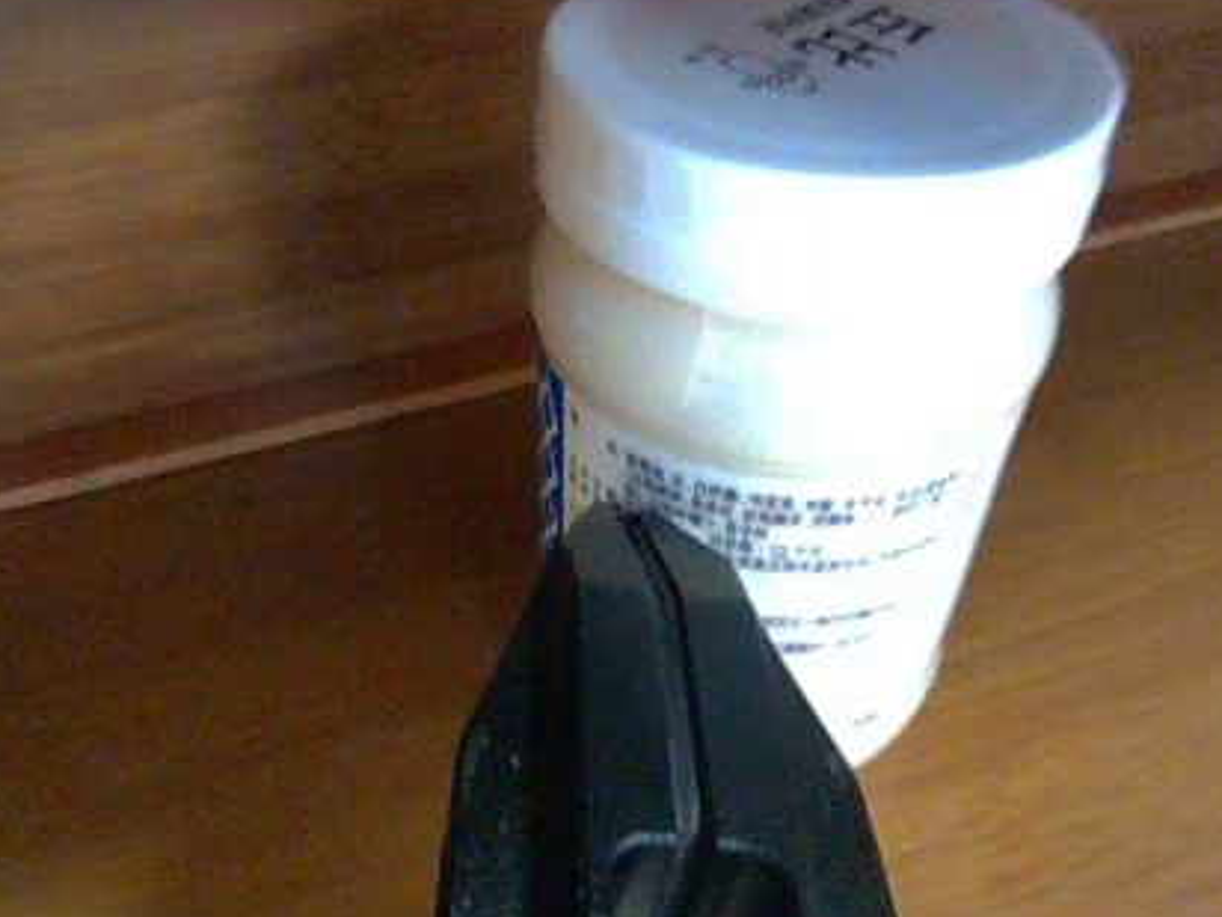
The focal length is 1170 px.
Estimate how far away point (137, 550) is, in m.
0.20
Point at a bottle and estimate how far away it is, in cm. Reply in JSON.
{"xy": [826, 155], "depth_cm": 10.5}
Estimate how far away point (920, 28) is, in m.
0.13
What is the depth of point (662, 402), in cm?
11.9
